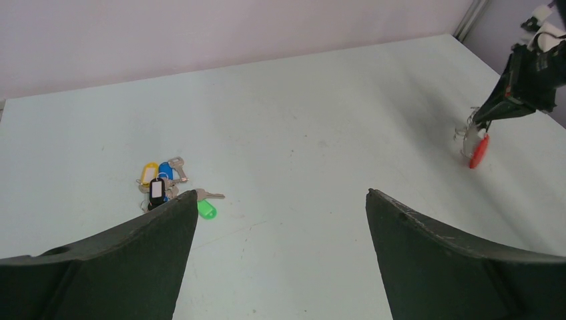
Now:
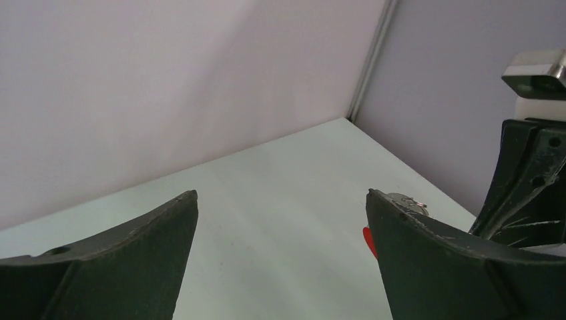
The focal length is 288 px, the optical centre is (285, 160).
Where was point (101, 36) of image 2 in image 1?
out of view
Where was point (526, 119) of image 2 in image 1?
moved
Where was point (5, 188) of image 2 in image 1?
[105, 41]
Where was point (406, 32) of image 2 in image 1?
out of view
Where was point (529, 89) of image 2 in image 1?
moved
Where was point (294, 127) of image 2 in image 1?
[389, 34]
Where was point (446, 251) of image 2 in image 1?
on the gripper
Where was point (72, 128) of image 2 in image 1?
out of view
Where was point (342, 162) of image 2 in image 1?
[440, 79]
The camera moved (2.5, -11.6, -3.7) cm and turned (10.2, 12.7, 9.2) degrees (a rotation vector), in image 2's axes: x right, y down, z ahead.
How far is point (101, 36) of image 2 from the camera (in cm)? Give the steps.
In image 1: out of view, so can't triangulate
Estimated depth ≈ 45.1 cm
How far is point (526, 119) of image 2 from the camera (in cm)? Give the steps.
In image 1: it moved, so can't triangulate
Estimated depth ≈ 25.4 cm
